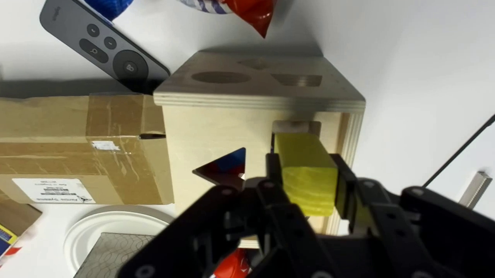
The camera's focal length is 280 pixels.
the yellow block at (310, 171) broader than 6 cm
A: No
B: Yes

A

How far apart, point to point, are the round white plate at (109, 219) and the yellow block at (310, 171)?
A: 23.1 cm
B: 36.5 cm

B

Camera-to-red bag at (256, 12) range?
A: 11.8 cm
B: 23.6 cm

B

